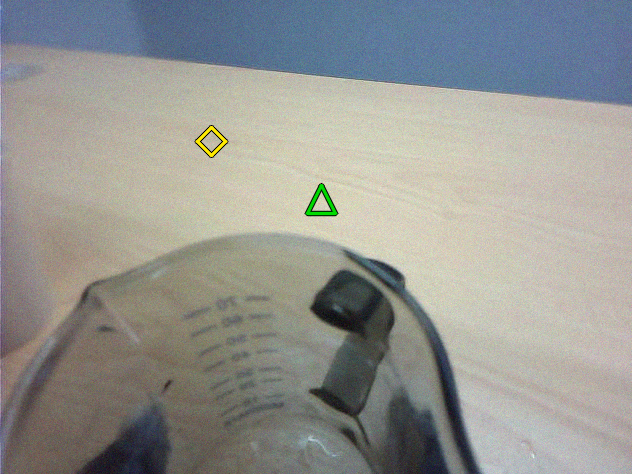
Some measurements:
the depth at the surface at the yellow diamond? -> ~0.418 metres
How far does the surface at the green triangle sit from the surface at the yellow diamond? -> ~0.152 metres
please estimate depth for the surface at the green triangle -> ~0.323 metres
